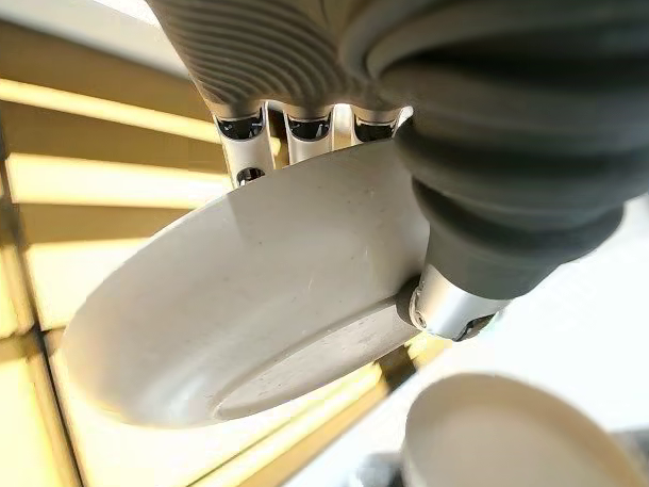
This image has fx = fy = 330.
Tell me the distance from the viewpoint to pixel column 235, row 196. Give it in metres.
~0.103 metres
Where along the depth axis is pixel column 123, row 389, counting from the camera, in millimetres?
~118 millimetres
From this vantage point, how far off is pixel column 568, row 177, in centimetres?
~5.4 centimetres
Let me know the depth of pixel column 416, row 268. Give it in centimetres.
~11.7 centimetres
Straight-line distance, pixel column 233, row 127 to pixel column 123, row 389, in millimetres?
~104 millimetres
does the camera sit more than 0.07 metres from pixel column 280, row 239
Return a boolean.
true
